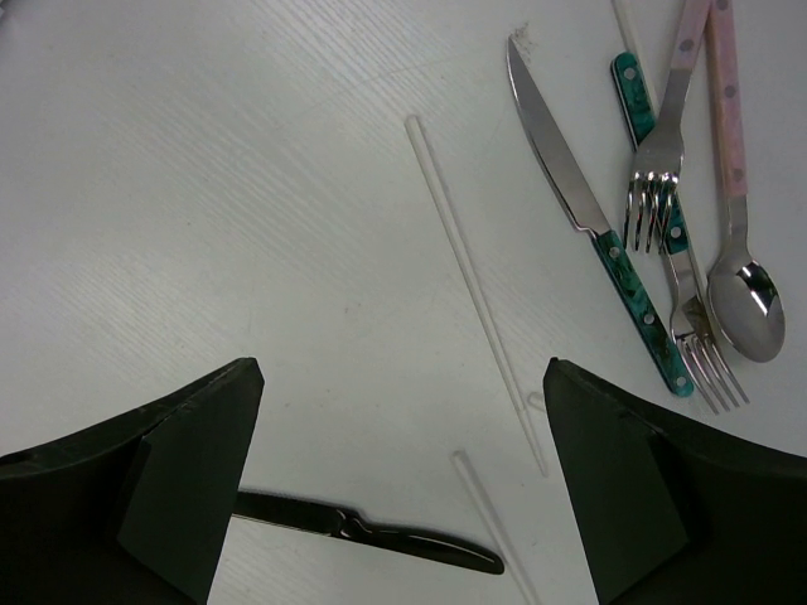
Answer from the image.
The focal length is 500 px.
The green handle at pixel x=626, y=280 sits 19.3 centimeters from the gripper's fingertips.
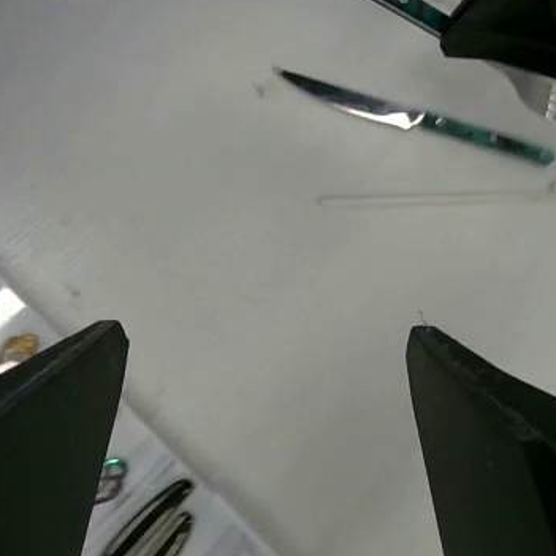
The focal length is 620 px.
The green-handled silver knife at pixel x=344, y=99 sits 34.2 centimeters from the gripper's fingertips.
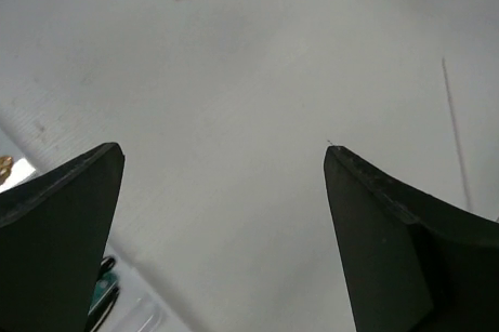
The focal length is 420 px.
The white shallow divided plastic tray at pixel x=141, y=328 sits 29.5 centimeters from the gripper's fingertips.
